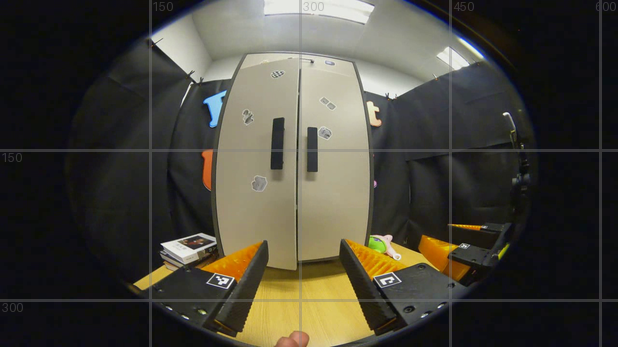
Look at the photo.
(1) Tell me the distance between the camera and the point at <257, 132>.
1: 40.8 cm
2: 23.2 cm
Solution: 1
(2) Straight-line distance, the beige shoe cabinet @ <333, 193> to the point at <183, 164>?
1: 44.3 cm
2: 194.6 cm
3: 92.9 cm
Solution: 3
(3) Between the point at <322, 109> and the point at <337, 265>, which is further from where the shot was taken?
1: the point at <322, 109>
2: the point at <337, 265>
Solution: 2
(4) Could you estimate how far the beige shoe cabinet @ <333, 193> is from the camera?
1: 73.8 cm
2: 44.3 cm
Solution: 2
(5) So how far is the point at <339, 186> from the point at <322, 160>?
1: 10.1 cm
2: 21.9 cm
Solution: 1
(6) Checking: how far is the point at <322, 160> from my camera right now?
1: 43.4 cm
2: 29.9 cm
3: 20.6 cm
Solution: 1
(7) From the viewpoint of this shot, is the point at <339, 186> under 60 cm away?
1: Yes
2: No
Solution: 1
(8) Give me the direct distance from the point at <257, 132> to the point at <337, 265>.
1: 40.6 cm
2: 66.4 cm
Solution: 2
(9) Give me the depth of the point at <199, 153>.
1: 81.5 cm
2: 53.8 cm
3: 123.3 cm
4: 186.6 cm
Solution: 1
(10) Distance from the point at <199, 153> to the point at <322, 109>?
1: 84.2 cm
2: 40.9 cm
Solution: 1
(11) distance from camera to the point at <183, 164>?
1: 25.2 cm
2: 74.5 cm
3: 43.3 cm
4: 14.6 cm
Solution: 2
